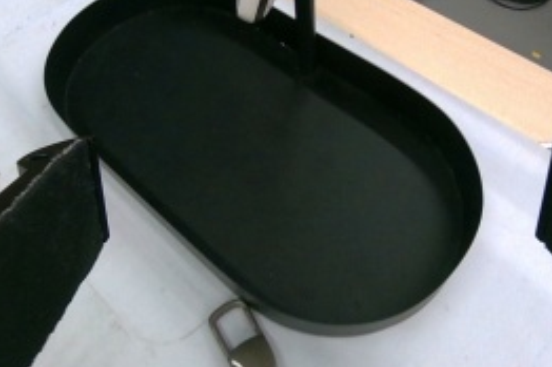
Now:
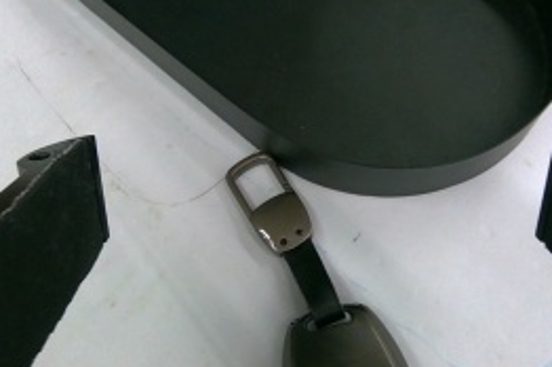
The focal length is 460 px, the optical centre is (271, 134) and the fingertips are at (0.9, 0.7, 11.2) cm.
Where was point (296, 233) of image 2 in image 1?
out of view
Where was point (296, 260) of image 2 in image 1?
out of view
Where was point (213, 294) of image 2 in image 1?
out of view
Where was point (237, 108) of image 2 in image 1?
[214, 264]
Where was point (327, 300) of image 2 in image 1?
out of view
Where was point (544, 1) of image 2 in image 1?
[459, 166]
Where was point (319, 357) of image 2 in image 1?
out of view
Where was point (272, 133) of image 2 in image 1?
[243, 290]
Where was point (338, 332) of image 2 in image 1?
out of view
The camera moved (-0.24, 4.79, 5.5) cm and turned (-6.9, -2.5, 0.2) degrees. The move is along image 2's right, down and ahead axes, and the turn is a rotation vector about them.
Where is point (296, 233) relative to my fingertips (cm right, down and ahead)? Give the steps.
Same point in image 1: out of view, so can't triangulate
Depth by eye ≈ 17.0 cm
Right of the camera = (x - centre x) · depth / focal length = (296 - 271) · 17.0 / 460 = 0.9 cm
Down from the camera = (y - centre y) · depth / focal length = (233 - 134) · 17.0 / 460 = 3.7 cm
Offset = (right, down, depth) - fingertips = (0.9, 3.7, 17.0) - (0.9, 0.7, 11.2) = (0.0, 3.0, 5.8) cm
Would closing now pinch that exact spot? no
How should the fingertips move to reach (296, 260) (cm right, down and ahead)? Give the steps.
Same point in image 1: out of view, so can't triangulate
Depth by eye ≈ 16.5 cm
Right of the camera = (x - centre x) · depth / focal length = (296 - 271) · 16.5 / 460 = 0.9 cm
Down from the camera = (y - centre y) · depth / focal length = (260 - 134) · 16.5 / 460 = 4.5 cm
Offset = (right, down, depth) - fingertips = (0.9, 4.5, 16.5) - (0.9, 0.7, 11.2) = (0.0, 3.8, 5.3) cm
Would closing now pinch that exact spot? no
